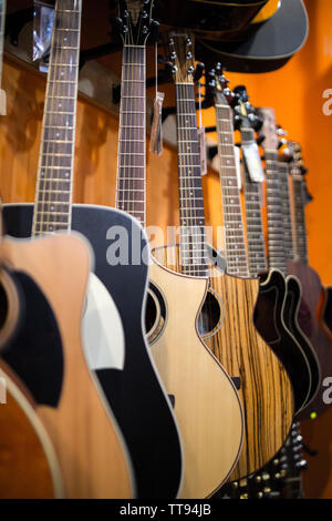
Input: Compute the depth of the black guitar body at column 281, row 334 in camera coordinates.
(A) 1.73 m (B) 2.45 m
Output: A
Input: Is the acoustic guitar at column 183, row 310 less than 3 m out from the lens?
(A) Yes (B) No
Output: A
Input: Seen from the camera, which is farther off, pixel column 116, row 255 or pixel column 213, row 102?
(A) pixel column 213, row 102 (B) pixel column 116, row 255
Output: A
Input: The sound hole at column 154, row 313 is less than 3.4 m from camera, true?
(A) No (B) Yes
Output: B
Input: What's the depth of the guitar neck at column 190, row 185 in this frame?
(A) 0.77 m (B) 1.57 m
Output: B
